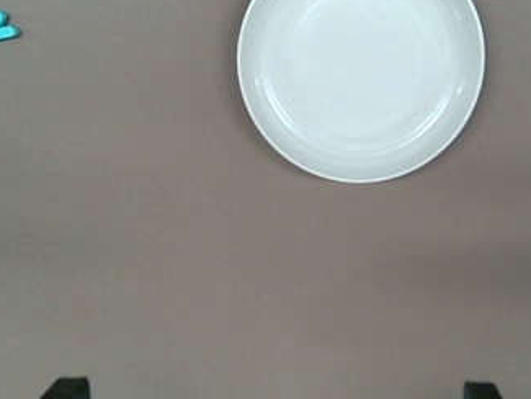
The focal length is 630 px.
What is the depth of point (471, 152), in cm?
54.8
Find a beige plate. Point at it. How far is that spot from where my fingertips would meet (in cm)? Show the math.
Where the fingertips would meet: pixel (282, 396), depth ≈ 16.4 cm
Beige plate: pixel (363, 58), depth ≈ 52.5 cm
Ahead = object depth - fingertip depth = 52.5 - 16.4 = 36.1 cm
Right of the fingertips ≈ 4.3 cm
Down from the fingertips ≈ -14.9 cm
Total distance = sqrt(ahead^2 + right^2 + down^2) = sqrt(36.1^2 + 4.3^2 + (-14.9)^2) = 39.3 cm
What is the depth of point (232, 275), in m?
0.582
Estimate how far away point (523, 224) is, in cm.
56.4
